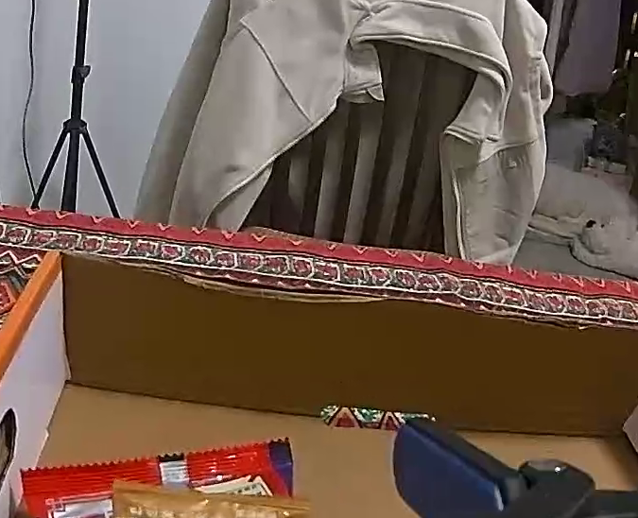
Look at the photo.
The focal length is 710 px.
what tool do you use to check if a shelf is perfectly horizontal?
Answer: a spirit level
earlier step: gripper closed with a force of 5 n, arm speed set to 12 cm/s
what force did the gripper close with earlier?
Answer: 5 n
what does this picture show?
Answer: an open cardboard box with shiny packets inside, in front of a chair with a light jacket draped over it.
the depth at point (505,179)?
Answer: It's roughly 107.2 cm from the lens.
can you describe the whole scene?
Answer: an open cardboard box with a red and a gold packet in it sits by a red patterned cloth, and a dark blue gripper part reaches in from the bottom. behind it, a pale jacket hangs over a striped chair back, with a black tripod stand on the left. some soft, light-coloured things are in the background on the right.
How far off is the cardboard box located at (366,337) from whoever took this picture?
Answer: It's 32.2 cm away.
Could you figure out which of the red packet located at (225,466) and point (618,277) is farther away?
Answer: Point (618,277) is the more distant one.
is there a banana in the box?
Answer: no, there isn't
